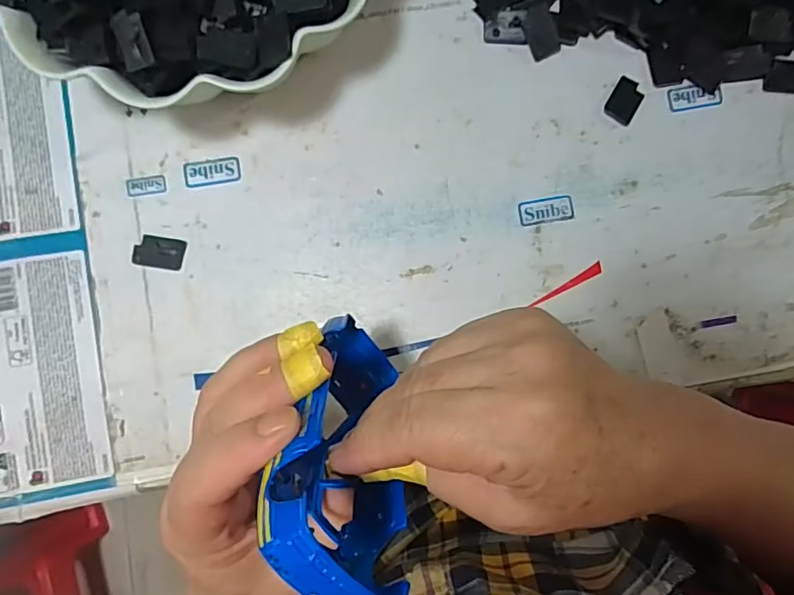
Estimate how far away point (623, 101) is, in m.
0.334
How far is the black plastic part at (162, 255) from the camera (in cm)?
32.4
